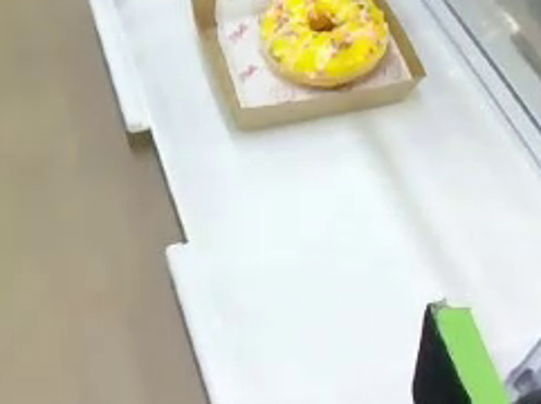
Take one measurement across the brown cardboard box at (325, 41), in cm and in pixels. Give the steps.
Actual span ≈ 14.7 cm
Opposite edges: (208, 64), (401, 27)
Span in pixels = √((401 − 208)² + (64 − 27)²) = 197 px
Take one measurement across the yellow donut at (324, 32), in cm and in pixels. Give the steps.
Actual span ≈ 9.2 cm
Opposite edges: (261, 33), (387, 33)
Span in pixels = 387 − 261 = 126 px
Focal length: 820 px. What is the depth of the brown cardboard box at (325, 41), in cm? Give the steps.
Distance = focal length × actual span / span in pixels = 820 × 14.7 / 197 = 61.2 cm
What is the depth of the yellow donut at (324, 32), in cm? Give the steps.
Distance = focal length × actual span / span in pixels = 820 × 9.2 / 126 = 59.9 cm
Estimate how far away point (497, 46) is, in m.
0.336
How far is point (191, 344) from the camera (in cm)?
45.8
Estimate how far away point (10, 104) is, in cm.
60.2
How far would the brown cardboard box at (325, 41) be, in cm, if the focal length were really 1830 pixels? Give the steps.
Distance = focal length × actual span / span in pixels = 1830 × 14.7 / 197 = 136.6 cm
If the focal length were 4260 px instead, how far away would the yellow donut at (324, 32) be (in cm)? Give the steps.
Distance = focal length × actual span / span in pixels = 4260 × 9.2 / 126 = 311.0 cm
